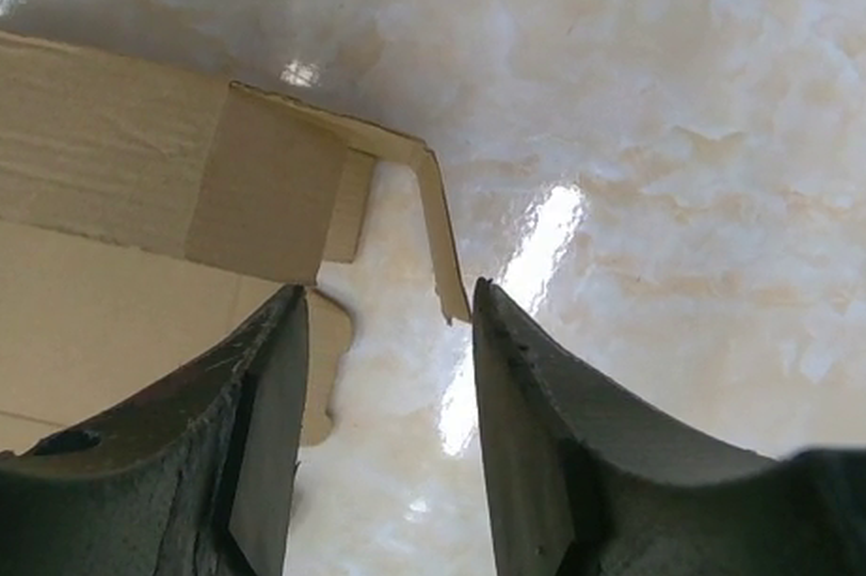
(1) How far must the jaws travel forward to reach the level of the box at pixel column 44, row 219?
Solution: 1.5 in from the fingertips.
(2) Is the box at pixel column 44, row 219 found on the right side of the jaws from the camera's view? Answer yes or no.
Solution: No
